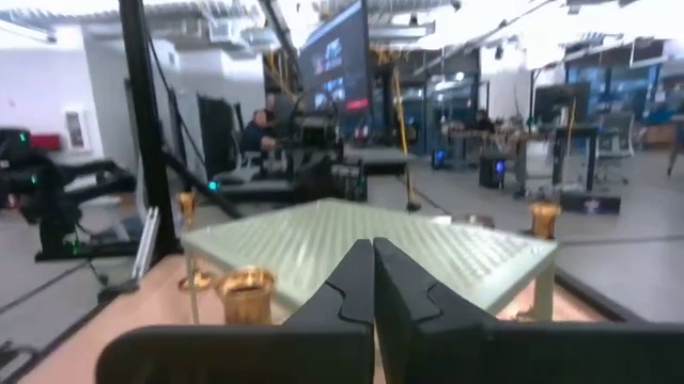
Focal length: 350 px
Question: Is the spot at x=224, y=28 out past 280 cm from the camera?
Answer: yes

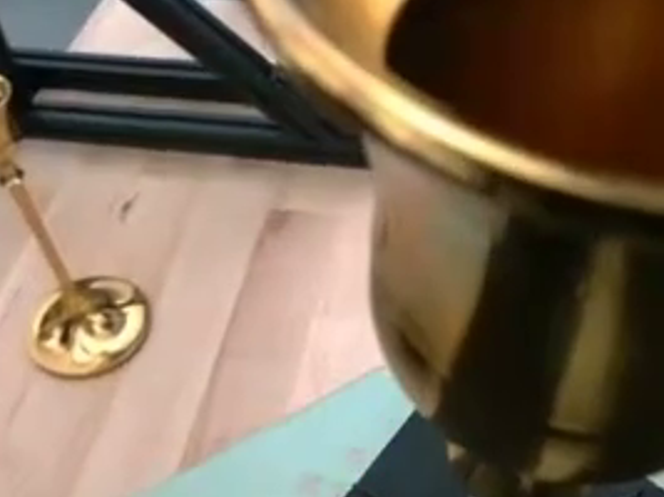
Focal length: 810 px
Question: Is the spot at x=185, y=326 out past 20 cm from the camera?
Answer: yes

